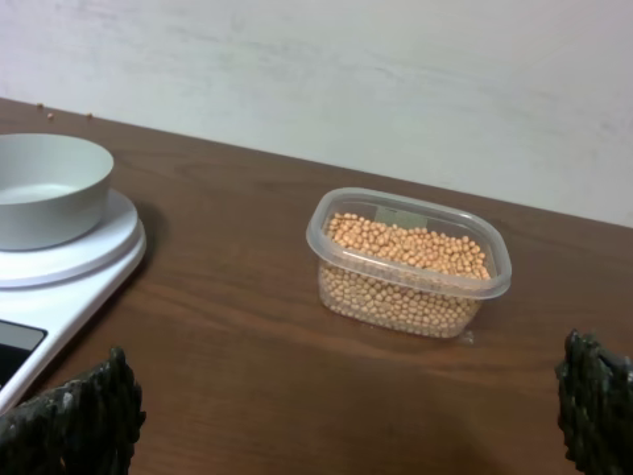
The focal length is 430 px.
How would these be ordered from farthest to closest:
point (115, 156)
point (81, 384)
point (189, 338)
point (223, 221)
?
point (115, 156) → point (223, 221) → point (189, 338) → point (81, 384)

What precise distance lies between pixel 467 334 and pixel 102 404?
12.47 inches

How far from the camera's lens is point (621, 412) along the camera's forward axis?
68mm

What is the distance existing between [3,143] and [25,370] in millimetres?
199

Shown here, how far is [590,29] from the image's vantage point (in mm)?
480

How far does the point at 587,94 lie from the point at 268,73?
408 mm

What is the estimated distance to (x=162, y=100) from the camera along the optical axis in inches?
23.88

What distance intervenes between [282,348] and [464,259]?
0.165 metres

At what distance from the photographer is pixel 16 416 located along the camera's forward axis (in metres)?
0.074

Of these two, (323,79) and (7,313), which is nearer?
(7,313)

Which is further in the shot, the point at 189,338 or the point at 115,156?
the point at 115,156

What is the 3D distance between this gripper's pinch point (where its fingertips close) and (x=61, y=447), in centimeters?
5.2

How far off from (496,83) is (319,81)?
8.85 inches

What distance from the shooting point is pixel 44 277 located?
300 mm

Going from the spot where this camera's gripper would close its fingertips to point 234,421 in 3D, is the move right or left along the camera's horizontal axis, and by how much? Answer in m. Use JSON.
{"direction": "left", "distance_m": 0.054}

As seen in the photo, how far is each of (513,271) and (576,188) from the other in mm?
228

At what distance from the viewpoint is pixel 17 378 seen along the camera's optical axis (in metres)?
0.249

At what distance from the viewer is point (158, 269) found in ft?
1.219

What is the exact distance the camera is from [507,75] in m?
0.519

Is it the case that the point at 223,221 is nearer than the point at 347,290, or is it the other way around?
the point at 347,290

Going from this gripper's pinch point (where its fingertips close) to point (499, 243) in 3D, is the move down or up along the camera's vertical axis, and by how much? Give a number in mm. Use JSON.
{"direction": "up", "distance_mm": 29}

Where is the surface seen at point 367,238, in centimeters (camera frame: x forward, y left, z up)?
(35.8, -4.3, -0.1)

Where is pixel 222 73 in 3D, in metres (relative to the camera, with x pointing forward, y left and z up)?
(0.573, 0.124, 0.218)

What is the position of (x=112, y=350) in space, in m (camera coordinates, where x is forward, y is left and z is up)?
(0.289, 0.134, -0.075)

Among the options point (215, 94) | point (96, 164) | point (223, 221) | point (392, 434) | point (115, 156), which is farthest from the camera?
point (215, 94)

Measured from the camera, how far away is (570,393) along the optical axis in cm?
8.3

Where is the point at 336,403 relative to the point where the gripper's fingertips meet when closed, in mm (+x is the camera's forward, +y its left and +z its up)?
(186, -9, -74)
